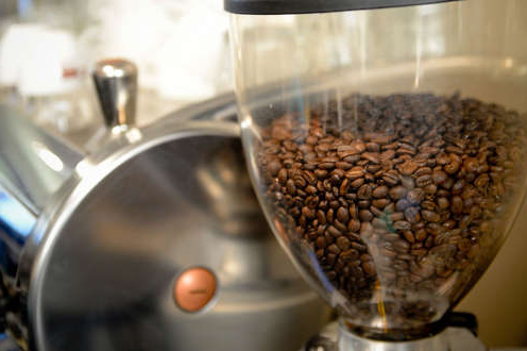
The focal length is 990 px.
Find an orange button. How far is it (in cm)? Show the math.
Pixel: (194, 288)
Edges: (180, 307), (208, 270)
Size in pixels = √((208 - 180)² + (307 - 270)²) = 46 px
True size ≈ 3.6 cm
Depth = focal length · true size / size in pixels = 990 · 3.6 / 46 = 77.5 cm
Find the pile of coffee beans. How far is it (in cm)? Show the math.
Pixel: (396, 194)
Edges: (265, 189), (517, 196)
Size in pixels = √((517 - 265)² + (196 - 189)²) = 252 px
True size ≈ 16.0 cm
Depth = focal length · true size / size in pixels = 990 · 16.0 / 252 = 62.9 cm
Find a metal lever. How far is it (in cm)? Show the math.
Pixel: (117, 92)
Edges: (113, 60), (121, 130)
Size in pixels = √((121 - 113)² + (130 - 60)²) = 70 px
True size ≈ 5.5 cm
Depth = focal length · true size / size in pixels = 990 · 5.5 / 70 = 77.8 cm
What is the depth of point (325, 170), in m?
0.626
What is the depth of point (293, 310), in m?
0.813
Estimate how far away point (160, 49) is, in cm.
98.8
